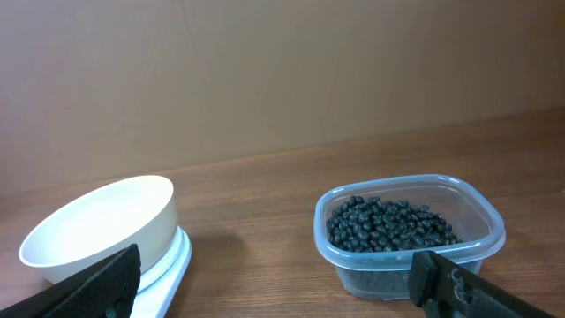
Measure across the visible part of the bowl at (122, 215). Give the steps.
True span ≈ 16.6 cm
Edge pixels: (25, 238), (176, 220)
Apparent span = √((176 - 25)² + (238 - 220)²) = 152 px
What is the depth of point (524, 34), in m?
0.500
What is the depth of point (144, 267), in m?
0.309
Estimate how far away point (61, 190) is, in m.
0.721
